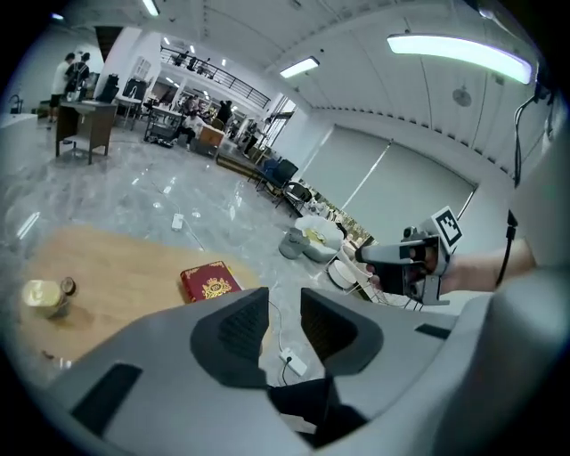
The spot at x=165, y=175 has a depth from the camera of 1.50 metres.
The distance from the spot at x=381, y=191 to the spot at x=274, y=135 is 4.64 metres.
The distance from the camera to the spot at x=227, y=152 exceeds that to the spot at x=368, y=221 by 1.40 metres.
